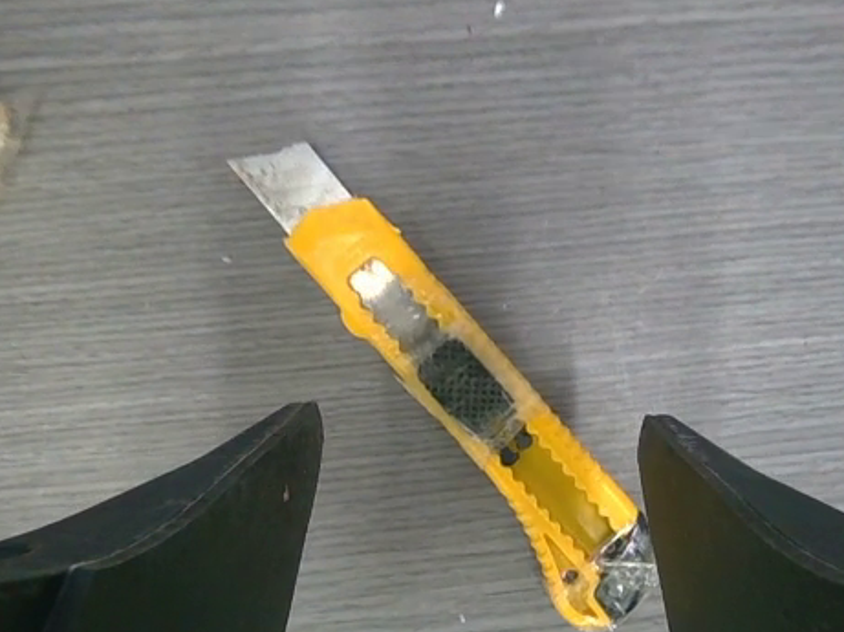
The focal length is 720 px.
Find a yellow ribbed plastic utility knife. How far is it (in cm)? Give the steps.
Location: (583, 523)
Opposite edges: (290, 147), (632, 605)
Apparent span = sqrt((632 - 290)^2 + (605 - 147)^2) = 572 px
True span: about 14.6 cm
Distance = focal length * true span / apparent span = 720 * 14.6 / 572 = 18.4 cm
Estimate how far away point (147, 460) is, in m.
0.181
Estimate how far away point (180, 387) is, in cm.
18.0
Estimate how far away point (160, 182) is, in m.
0.175
